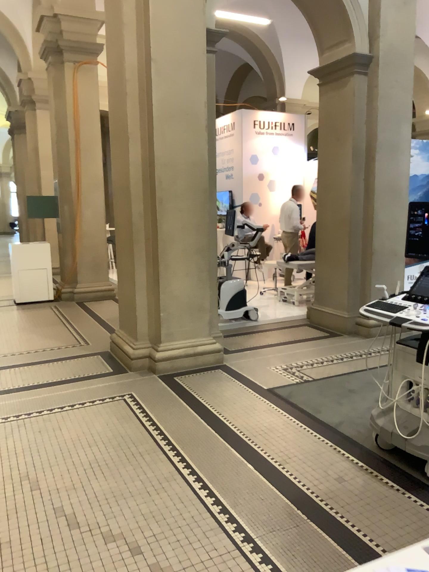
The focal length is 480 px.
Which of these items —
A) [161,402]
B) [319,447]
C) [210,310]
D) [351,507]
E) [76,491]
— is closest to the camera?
[351,507]

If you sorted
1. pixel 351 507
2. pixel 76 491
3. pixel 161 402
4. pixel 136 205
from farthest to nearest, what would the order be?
1. pixel 136 205
2. pixel 161 402
3. pixel 76 491
4. pixel 351 507

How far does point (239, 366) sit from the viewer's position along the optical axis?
4.61 m

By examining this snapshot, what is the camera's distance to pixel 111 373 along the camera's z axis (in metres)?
4.49

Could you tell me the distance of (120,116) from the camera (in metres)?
4.55

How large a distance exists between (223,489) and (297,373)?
76.6 inches

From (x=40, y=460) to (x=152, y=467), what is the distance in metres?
0.72

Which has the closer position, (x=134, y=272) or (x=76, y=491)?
(x=76, y=491)

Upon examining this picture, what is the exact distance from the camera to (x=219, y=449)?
10.1ft

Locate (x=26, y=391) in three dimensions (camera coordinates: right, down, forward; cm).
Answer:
(-161, 91, 408)

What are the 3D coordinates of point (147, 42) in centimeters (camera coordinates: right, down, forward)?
(-59, -211, 416)

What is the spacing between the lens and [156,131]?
4273mm

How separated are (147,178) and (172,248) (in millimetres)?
671

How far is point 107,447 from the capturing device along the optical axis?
312 cm

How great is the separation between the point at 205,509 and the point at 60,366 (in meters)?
2.65

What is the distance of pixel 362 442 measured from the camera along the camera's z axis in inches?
123

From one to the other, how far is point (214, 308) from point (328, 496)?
2.51 meters

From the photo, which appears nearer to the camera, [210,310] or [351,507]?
[351,507]

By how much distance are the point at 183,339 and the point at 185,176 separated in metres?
1.57

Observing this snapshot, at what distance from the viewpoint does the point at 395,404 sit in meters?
2.96

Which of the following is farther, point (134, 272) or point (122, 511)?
point (134, 272)

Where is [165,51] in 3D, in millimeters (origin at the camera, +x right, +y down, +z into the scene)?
(-443, -2060, 4227)

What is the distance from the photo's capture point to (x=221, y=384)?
4.18m
